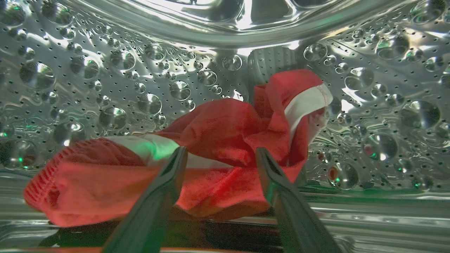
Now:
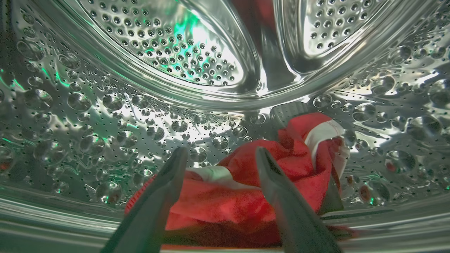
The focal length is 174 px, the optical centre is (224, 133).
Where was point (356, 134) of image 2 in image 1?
[342, 103]
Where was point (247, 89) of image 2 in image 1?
[223, 15]
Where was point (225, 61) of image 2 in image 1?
out of view
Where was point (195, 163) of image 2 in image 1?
[145, 116]
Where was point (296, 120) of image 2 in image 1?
[280, 77]
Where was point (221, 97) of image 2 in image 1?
[186, 22]
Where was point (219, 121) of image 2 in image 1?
[181, 59]
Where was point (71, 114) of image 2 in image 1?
out of view
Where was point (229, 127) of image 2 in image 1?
[194, 69]
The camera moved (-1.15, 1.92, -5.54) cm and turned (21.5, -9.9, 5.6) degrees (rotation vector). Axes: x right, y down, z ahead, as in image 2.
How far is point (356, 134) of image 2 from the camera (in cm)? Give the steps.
Match in image 1: (342, 103)
Lens distortion: small
Without the rotation = (342, 103) rotated by (-21.5, 9.9, -5.6) degrees = (390, 155)
Shift in x = 390 - 356 = 34 px
Pixels from centre = 390 - 224 = 166 px
Depth = (focal length * move right - pixels from centre * move ahead) / shift = (174 * (-1.15) - 166 * (-5.54)) / 34 = (-200.1 - (-919.64)) / 34 = 719.54 / 34 = 21.2 cm
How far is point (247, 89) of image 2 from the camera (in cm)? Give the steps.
Match in image 1: (223, 15)
Lens distortion: small
Without the rotation = (223, 15) rotated by (-21.5, 9.9, -5.6) degrees = (244, 93)
Shift in y = 93 - 89 = 4 px, too small to triangulate
Depth ≈ 33.2 cm
